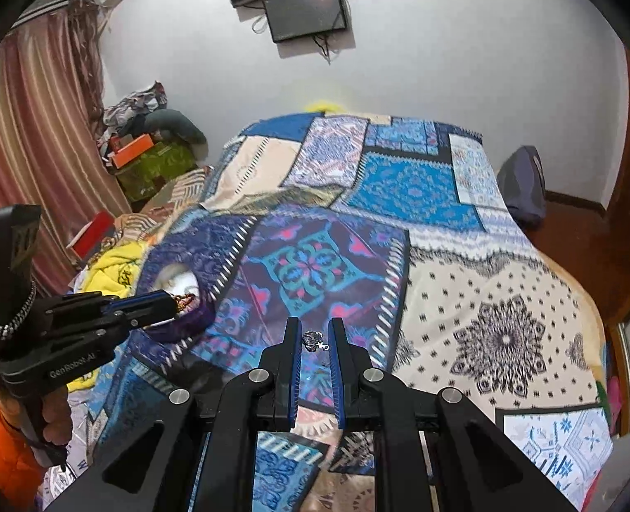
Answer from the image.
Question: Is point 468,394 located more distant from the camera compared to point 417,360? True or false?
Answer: False.

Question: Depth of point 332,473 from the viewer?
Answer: About 14.2 centimetres.

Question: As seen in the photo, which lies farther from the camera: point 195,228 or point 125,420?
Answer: Point 195,228.

